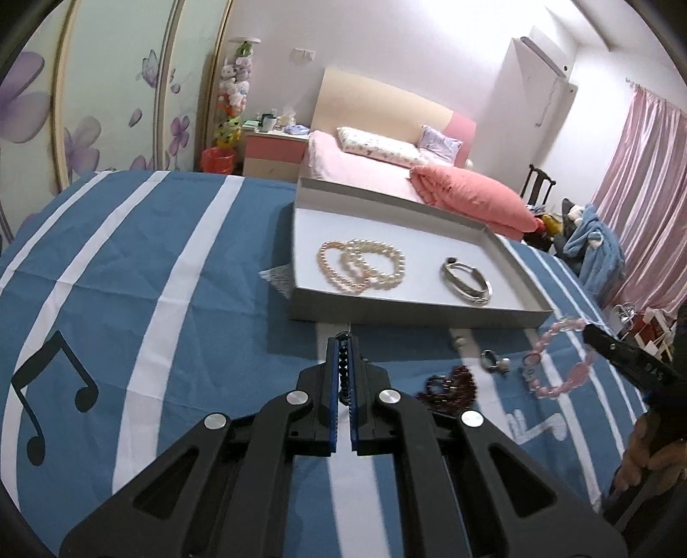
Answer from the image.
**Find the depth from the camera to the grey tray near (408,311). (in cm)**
Estimated at 20.6 centimeters.

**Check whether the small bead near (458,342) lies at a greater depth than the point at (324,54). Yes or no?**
No.

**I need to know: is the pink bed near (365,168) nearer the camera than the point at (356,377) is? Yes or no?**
No.

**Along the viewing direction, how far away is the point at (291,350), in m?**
I'd estimate 0.180 meters.

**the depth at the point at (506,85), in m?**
Roughly 1.708 meters from the viewpoint.

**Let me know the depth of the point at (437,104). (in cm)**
183.0 centimeters.

